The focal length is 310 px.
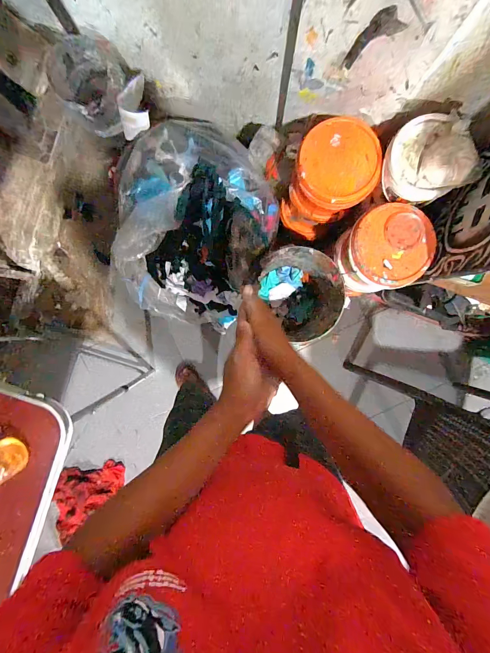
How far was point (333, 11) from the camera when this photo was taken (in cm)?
61.4

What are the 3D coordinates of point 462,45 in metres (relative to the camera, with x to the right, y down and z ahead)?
(0.433, -0.560, 0.616)

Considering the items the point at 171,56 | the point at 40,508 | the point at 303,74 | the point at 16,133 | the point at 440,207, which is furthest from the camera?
the point at 16,133

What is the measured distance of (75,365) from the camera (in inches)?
52.93

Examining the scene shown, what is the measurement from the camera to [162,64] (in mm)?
1059

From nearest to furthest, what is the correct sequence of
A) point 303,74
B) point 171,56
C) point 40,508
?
point 40,508 < point 303,74 < point 171,56

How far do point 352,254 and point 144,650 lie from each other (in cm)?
83.4

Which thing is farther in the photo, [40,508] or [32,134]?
[32,134]

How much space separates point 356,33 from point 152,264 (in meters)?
0.792

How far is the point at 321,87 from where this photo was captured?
80.9cm

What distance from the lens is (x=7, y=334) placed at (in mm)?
1209

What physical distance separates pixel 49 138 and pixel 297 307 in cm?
114.2

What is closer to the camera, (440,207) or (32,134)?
(440,207)

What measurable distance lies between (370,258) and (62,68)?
1.240 m

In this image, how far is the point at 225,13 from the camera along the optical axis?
0.796 metres

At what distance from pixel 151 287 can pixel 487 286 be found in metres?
1.120

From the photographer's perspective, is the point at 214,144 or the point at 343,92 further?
the point at 214,144

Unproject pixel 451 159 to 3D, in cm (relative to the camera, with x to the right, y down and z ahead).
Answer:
(47.0, -38.0, 70.3)

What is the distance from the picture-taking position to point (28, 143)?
3.787ft

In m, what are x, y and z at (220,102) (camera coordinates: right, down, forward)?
(-0.091, -0.829, 1.143)

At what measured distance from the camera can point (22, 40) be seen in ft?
3.348

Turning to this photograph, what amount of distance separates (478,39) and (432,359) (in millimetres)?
1047

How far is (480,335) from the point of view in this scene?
1.162m
